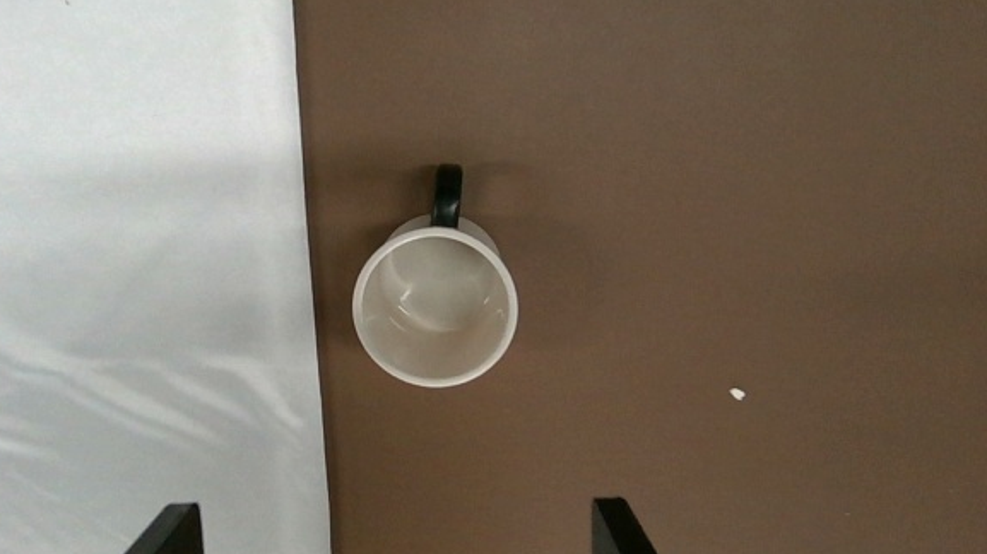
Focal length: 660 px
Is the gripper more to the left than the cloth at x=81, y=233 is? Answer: no
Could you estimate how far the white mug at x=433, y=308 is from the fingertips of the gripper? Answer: 307 mm in a straight line.
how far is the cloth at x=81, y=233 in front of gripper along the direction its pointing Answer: The cloth at x=81, y=233: 311 mm.
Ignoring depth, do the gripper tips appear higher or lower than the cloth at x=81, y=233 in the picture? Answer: The gripper tips are lower in the picture.
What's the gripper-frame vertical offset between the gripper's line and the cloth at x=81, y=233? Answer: 50 mm up.
